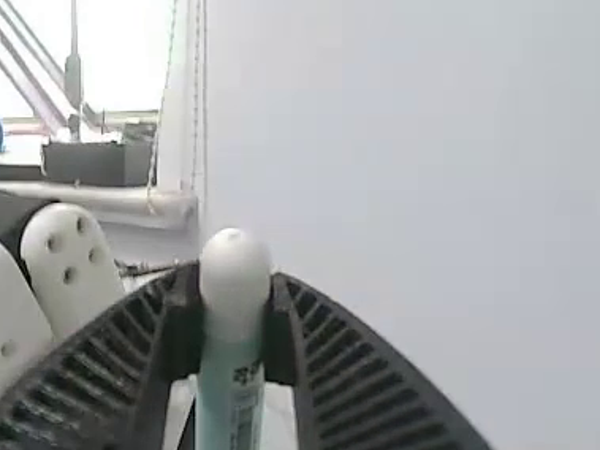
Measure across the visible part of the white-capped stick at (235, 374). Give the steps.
Physical span ≈ 1.2 cm
Edges: (199, 373), (264, 375)
Apparent span = √((264 − 199)² + (375 − 373)²) = 65 px
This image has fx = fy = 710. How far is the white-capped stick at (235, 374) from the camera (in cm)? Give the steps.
Distance = focal length × physical span / apparent span = 710 × 1.2 / 65 = 13.1 cm
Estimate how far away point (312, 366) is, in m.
0.10
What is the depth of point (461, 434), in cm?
8.5
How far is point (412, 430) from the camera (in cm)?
8.6
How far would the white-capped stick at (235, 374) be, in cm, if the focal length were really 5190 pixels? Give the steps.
Distance = focal length × physical span / apparent span = 5190 × 1.2 / 65 = 95.8 cm
